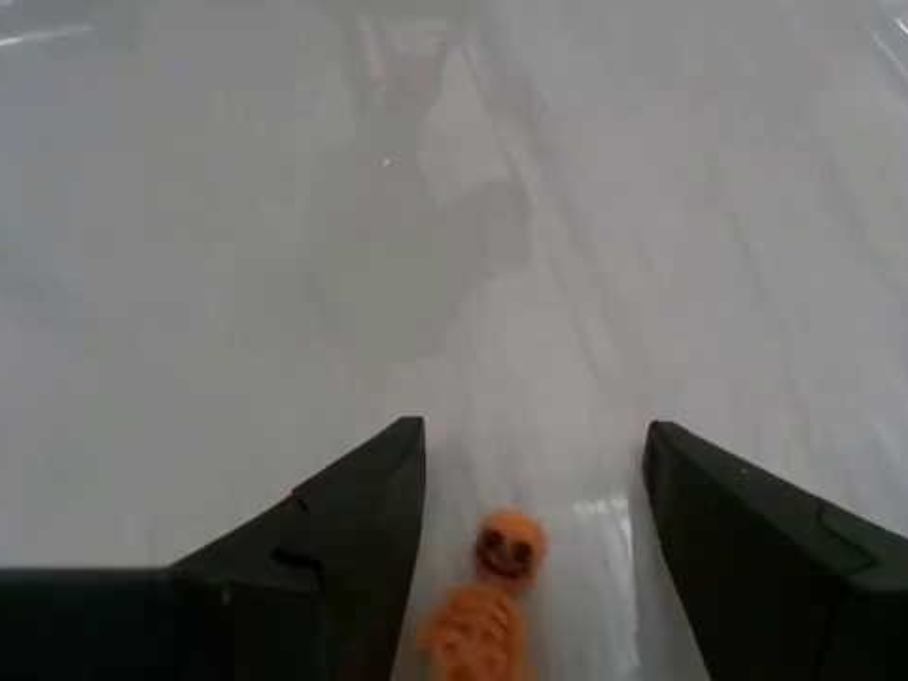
What's the lateral misalignment of the orange skeleton trinket seen at [481, 604] relative to the jaws?
Left: 1.1 centimetres

